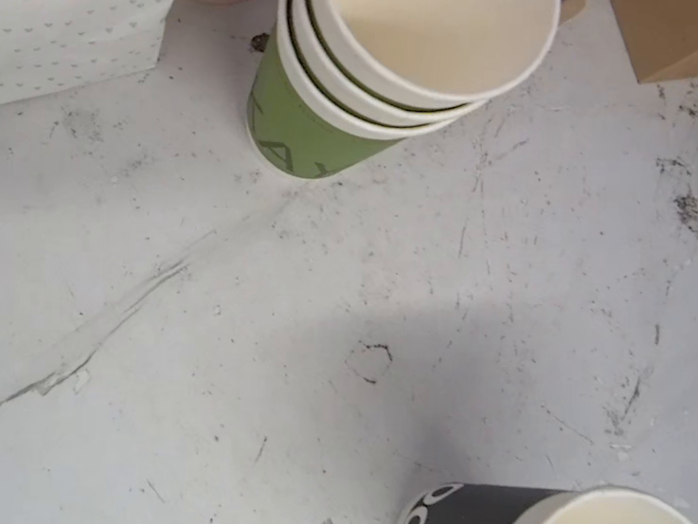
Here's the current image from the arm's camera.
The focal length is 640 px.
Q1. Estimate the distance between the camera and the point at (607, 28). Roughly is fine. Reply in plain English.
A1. From the viewpoint of this photo, the point at (607, 28) is 0.45 metres away.

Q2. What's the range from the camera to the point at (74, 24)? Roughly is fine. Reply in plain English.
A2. Looking through the camera, the point at (74, 24) is about 0.25 metres away.

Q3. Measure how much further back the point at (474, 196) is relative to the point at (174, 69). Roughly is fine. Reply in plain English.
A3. The depth gap between the point at (174, 69) and the farther point at (474, 196) is 0.06 metres.

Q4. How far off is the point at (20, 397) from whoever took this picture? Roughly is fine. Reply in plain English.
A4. The point at (20, 397) sits 0.28 metres from the camera.

